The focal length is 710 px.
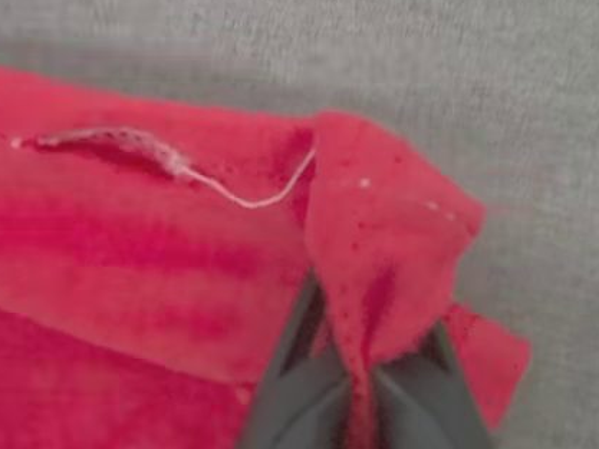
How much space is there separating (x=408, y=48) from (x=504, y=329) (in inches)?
2.82

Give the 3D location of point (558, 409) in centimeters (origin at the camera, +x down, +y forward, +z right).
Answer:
(4.0, 15.7, 5.7)

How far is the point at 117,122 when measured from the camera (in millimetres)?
163

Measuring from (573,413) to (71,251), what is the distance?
118 millimetres

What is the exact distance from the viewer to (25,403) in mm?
174

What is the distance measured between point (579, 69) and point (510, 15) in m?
0.022

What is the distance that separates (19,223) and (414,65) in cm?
10.2

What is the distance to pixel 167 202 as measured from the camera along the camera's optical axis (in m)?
0.160

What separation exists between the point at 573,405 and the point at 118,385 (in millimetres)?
101

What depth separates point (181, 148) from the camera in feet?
0.519

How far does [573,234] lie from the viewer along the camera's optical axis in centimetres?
16.1

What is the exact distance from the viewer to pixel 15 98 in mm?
169

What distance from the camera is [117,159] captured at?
16.4 centimetres

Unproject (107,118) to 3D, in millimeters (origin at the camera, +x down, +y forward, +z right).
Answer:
(-25, 164, -44)

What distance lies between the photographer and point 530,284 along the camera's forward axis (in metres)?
0.161

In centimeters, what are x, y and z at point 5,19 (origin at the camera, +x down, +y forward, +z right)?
(-5.7, 19.6, -8.1)

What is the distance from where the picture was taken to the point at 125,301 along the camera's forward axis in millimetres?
166
